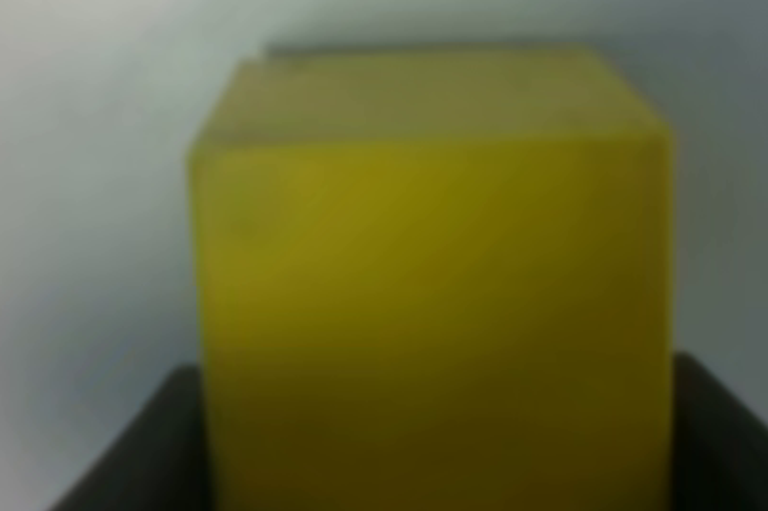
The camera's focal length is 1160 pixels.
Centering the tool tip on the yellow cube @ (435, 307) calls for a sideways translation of 0.2 cm right.
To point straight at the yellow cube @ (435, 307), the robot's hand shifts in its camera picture up.
